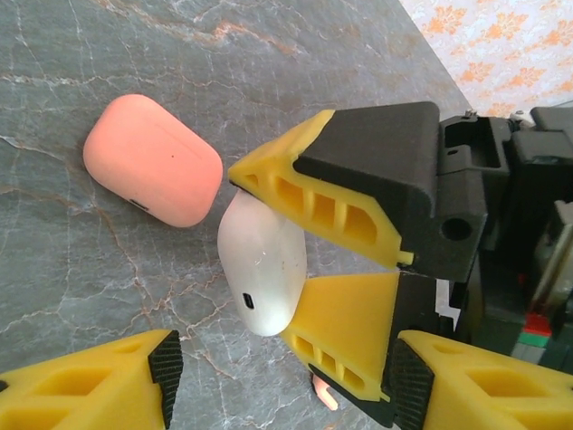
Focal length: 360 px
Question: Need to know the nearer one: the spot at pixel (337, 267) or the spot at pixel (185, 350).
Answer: The spot at pixel (185, 350)

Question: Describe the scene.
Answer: A gripper with yellow and black fingers is around a smooth, rounded white object on a grey marbled surface. A coral-pink rounded case lies nearby, and more yellow fingers show along the bottom edge. An orange floral pattern on a pale background is visible in the top right corner.

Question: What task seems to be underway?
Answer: Gripping a small white object

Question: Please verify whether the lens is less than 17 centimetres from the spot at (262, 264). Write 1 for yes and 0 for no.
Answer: 1

